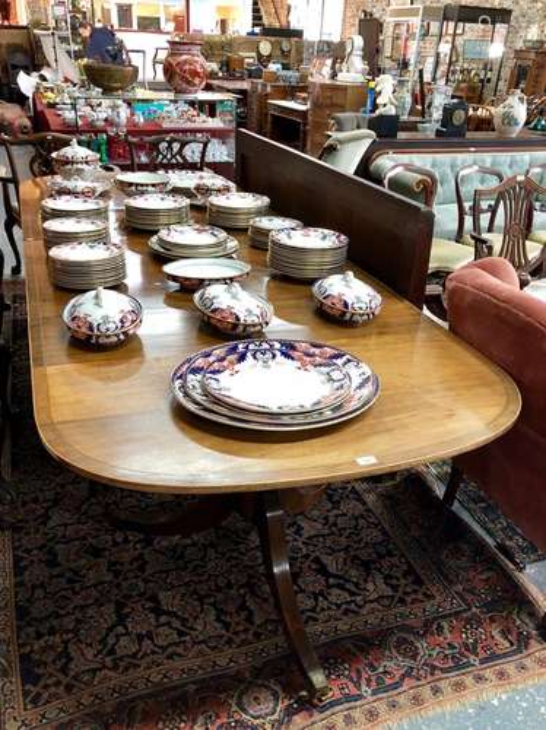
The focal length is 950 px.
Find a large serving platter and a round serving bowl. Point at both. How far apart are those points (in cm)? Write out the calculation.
Large serving platter: at (269, 421), depth ≈ 235.3 cm
Round serving bowl: at (205, 272), depth ≈ 311.3 cm
Difference in the image plane ≈ 49.4 cm
Depth difference = 311.3 - 235.3 = 76.0 cm
Total distance = sqrt(difference in the image plane^2 + depth difference^2) = sqrt(49.4^2 + 76.0^2) = 90.6 cm
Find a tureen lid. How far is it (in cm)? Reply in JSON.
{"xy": [102, 311], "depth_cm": 267.7}
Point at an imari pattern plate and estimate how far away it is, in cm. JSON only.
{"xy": [278, 378], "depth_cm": 250.7}
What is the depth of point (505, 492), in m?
3.053
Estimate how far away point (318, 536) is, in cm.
341.3
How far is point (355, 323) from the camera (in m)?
2.895
